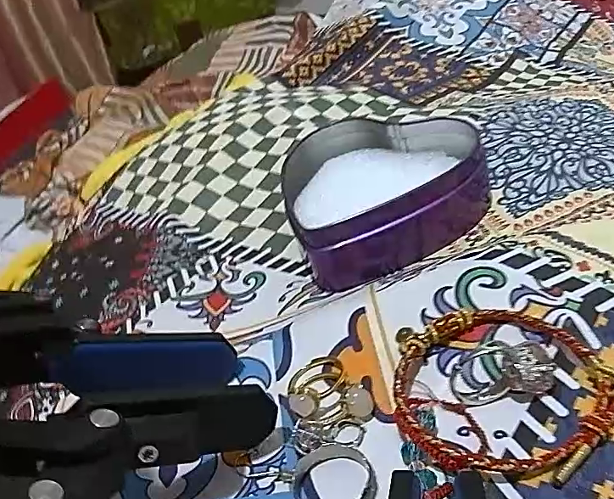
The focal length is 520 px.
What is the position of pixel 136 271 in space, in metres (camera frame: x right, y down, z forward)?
(-0.095, 0.008, 0.281)

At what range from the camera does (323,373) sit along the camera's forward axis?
15.8 cm

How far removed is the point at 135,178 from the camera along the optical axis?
384 mm

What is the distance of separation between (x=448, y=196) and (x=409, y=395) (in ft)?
0.348

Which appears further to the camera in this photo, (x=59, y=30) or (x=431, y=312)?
(x=59, y=30)

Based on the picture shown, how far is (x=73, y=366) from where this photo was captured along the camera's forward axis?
0.454 feet

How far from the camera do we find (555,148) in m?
0.253

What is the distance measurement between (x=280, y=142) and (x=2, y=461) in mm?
286

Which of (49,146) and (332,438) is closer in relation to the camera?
(332,438)

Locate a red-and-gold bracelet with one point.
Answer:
(511, 397)

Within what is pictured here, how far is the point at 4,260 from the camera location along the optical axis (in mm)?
691

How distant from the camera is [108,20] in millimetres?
1600

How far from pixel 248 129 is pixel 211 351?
0.239 metres

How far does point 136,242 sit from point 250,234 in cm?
7.8

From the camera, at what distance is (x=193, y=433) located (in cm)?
12.2

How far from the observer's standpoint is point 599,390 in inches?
4.95

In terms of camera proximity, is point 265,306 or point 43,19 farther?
point 43,19

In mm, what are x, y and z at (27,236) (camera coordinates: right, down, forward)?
(-428, -41, 720)
